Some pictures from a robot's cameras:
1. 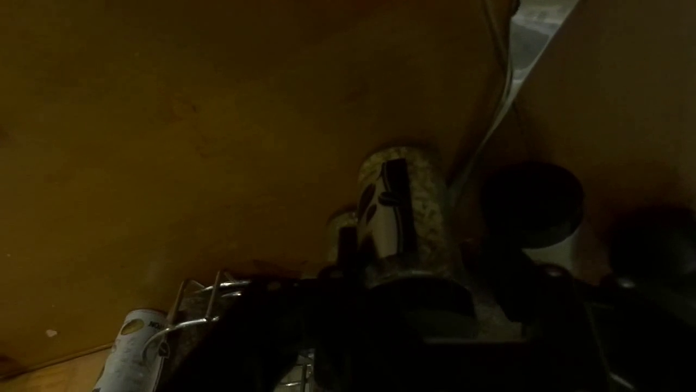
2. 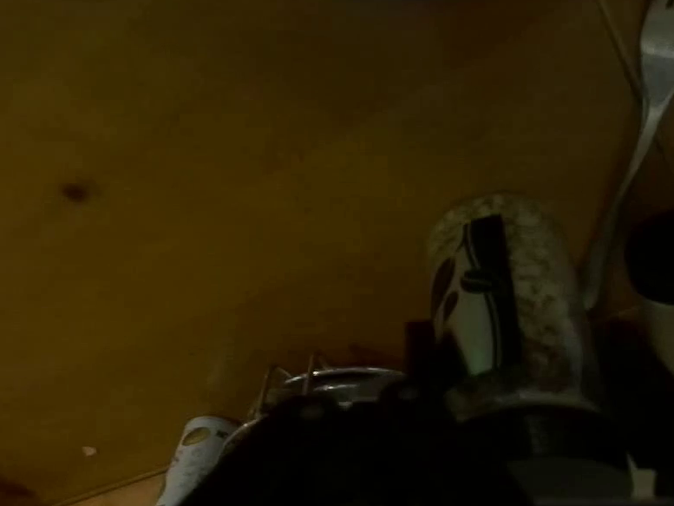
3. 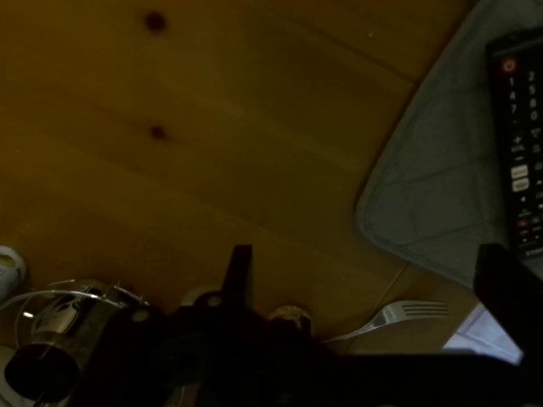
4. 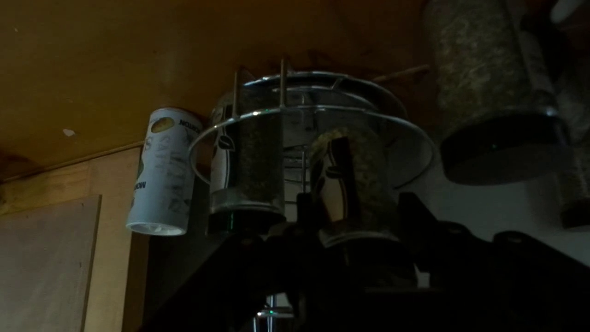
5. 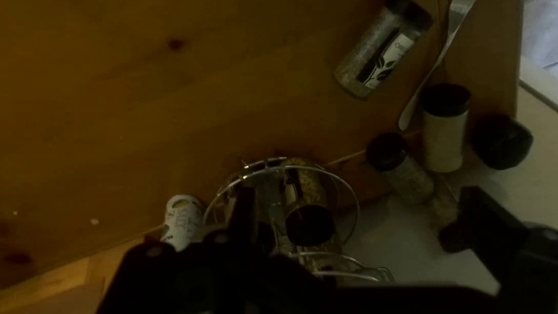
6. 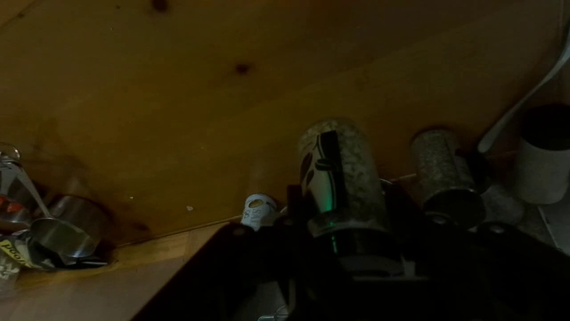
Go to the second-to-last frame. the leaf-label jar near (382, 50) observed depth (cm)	32
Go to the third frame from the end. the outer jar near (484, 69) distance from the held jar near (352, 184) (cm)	7
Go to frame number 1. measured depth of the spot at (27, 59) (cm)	16
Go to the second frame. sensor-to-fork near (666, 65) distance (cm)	22
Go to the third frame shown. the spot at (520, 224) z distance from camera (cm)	29
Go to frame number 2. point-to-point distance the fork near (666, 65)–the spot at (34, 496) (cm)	54
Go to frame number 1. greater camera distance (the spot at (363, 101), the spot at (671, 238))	spot at (671, 238)
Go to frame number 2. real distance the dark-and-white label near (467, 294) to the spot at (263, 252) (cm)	16
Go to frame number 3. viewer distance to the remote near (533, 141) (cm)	27
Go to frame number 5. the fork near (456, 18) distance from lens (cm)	34
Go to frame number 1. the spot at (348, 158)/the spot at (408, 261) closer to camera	spot at (408, 261)
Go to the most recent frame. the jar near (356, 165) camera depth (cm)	16
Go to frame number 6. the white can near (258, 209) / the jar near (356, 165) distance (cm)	25
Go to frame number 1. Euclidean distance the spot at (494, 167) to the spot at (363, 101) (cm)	8
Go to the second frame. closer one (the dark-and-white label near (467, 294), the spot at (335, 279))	dark-and-white label near (467, 294)
